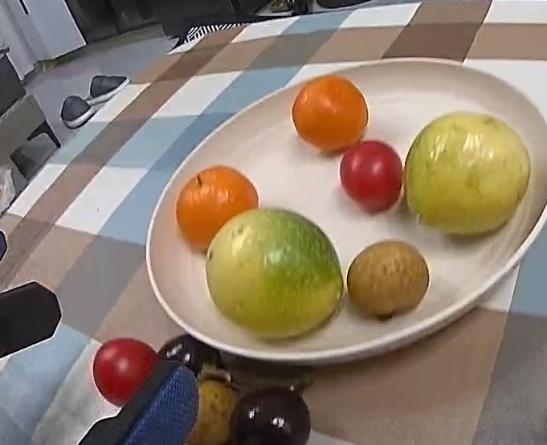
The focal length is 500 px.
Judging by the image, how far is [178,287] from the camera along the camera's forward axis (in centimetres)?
25.5

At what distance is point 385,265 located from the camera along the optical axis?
0.634ft

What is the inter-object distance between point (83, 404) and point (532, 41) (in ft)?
1.331

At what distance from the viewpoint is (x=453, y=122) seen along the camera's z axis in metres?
0.198

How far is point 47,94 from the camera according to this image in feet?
9.640

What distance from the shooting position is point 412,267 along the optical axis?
0.192 metres

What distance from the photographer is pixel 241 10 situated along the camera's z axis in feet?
7.301

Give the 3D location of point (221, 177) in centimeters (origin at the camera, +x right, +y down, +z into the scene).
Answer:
(-2.9, -2.4, 27.1)

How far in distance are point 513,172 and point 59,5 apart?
361.4cm

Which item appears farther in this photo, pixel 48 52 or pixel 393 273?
pixel 48 52

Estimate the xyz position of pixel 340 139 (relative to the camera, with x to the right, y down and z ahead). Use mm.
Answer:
(40, -51, 299)

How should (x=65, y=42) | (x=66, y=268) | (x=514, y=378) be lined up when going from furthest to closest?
(x=65, y=42)
(x=66, y=268)
(x=514, y=378)

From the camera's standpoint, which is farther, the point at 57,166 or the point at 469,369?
the point at 57,166

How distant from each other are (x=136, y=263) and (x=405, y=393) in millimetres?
203

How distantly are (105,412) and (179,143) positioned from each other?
24.1cm

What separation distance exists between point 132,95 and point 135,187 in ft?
0.697

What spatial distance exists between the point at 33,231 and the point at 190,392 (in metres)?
0.381

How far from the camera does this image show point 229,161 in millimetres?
329

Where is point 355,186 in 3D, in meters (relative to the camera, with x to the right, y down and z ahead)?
(0.042, -0.018, 0.249)

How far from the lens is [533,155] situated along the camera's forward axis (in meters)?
0.219

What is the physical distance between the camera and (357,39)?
43.6 cm

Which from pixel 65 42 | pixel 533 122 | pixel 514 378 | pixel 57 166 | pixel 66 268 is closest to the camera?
pixel 514 378

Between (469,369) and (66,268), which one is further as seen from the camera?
(66,268)
